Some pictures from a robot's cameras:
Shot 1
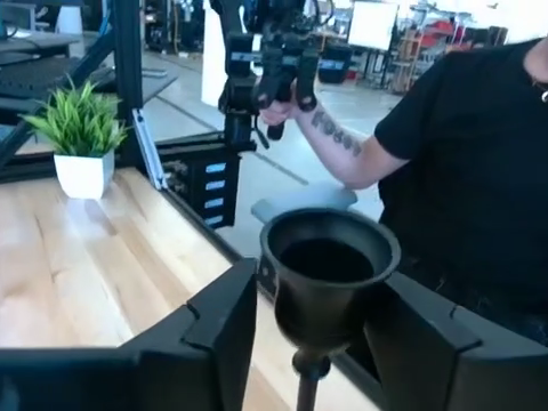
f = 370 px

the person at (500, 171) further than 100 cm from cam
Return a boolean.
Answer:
false
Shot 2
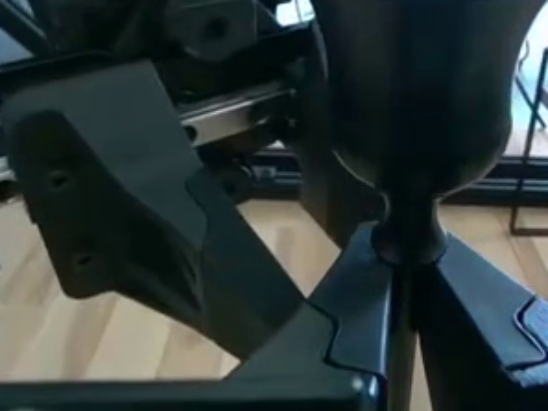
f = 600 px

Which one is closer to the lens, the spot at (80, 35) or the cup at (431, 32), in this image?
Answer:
the cup at (431, 32)
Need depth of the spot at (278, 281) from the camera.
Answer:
10.8 cm
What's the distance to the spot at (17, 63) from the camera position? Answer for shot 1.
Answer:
91.5 cm
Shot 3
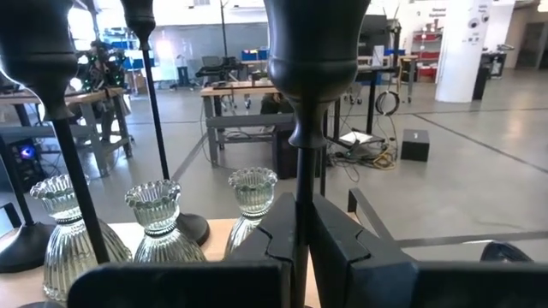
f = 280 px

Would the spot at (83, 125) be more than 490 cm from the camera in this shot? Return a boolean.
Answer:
false
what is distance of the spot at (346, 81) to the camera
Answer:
8.3 cm
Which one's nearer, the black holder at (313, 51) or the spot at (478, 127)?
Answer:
the black holder at (313, 51)
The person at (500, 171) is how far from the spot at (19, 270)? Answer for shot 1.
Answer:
66.8 cm
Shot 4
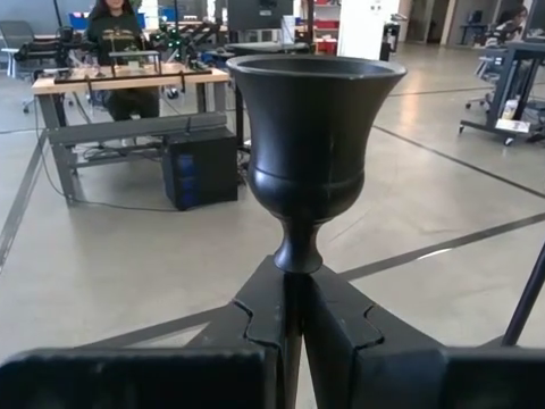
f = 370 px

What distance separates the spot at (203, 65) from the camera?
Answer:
274.9 cm
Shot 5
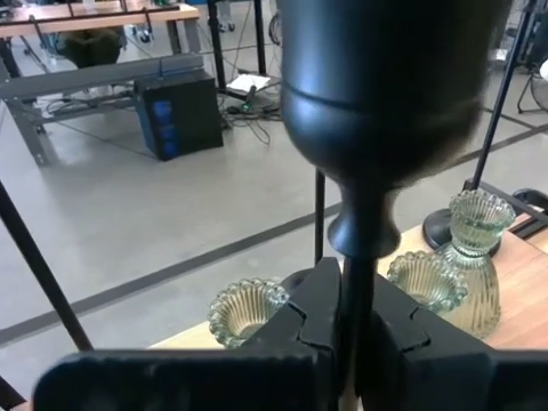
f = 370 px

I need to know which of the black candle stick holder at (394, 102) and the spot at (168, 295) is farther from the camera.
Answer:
the spot at (168, 295)
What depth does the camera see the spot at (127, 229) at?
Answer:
201.0 cm
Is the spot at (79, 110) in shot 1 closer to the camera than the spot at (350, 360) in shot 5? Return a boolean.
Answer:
false
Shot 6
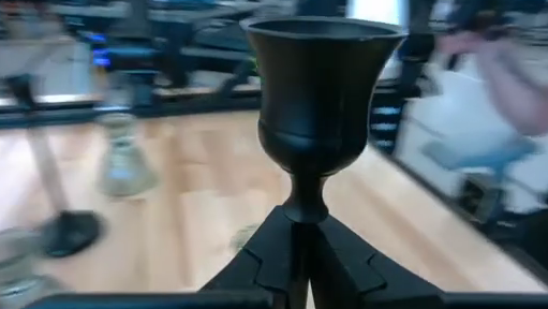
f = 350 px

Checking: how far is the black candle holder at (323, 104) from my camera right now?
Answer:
7.4 cm
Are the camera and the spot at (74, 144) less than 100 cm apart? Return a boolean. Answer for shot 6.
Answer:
true
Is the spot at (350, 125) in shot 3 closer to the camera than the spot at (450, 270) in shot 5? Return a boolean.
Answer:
false
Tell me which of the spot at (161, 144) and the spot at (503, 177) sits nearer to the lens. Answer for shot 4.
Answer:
the spot at (161, 144)
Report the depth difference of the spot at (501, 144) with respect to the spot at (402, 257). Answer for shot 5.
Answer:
228.9 cm
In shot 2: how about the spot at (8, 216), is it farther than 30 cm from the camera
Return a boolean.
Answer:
true
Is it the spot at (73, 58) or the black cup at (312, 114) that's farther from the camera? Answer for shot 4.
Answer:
the spot at (73, 58)
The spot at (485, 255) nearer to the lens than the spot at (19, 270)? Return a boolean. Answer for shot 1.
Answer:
false
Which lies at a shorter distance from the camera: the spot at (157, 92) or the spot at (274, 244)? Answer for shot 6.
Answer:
the spot at (274, 244)
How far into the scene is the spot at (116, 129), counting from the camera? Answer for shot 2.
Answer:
11.8 cm
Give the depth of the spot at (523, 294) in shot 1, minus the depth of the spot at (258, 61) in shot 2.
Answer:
42.9 cm
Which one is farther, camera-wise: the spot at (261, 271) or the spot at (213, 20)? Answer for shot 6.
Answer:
the spot at (213, 20)
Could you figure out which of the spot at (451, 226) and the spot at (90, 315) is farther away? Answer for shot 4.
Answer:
the spot at (451, 226)
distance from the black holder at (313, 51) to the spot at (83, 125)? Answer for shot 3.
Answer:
332.9 cm
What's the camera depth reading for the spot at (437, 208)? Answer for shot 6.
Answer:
44.1 cm
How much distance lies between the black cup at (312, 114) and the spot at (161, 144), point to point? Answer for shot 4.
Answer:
253.8 cm
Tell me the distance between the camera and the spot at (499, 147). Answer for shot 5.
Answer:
245.5 cm
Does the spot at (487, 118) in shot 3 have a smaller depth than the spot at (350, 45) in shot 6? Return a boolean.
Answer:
false
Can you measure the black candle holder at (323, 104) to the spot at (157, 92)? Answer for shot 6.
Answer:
65.6 cm
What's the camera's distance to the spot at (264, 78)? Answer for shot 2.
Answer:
15.8 cm
